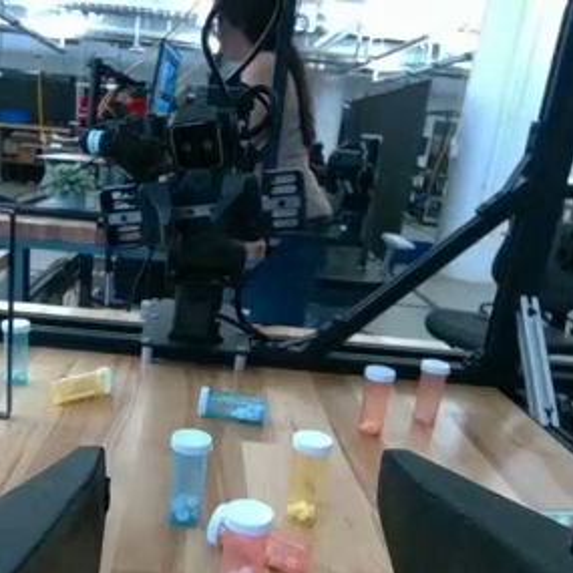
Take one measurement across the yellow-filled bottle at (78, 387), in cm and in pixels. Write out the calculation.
Actual size ≈ 6.1 cm
Endpoints: (51, 396), (112, 378)
Apparent size = √((112 - 51)² + (396 - 378)²) = 64 px
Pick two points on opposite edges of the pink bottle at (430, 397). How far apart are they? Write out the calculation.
Actual size ≈ 6.5 cm
Endpoints: (425, 425), (437, 359)
Apparent size = √((437 - 425)² + (425 - 359)²) = 67 px
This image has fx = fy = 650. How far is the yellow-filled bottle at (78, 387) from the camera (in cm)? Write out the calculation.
Distance from the camera = focal length × actual size / apparent size = 650 × 6.1 / 64 = 62.0 cm
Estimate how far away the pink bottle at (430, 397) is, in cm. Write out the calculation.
Distance from the camera = focal length × actual size / apparent size = 650 × 6.5 / 67 = 63.1 cm
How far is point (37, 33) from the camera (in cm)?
389.7
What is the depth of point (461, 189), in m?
4.04
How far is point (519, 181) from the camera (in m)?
0.68
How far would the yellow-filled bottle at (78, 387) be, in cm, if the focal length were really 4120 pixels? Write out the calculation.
Distance from the camera = focal length × actual size / apparent size = 4120 × 6.1 / 64 = 392.7 cm
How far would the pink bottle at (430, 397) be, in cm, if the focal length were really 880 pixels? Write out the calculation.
Distance from the camera = focal length × actual size / apparent size = 880 × 6.5 / 67 = 85.4 cm
